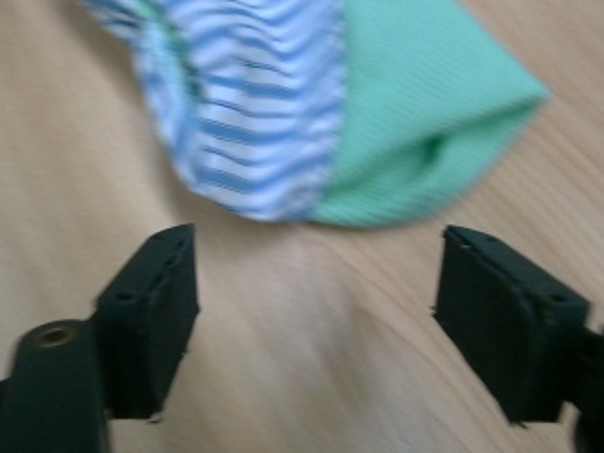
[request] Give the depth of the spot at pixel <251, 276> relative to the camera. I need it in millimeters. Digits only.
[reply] 136
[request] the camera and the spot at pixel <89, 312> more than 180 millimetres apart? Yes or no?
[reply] no
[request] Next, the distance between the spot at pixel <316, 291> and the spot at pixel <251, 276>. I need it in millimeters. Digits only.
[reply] 22
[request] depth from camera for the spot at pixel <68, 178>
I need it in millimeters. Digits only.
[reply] 137
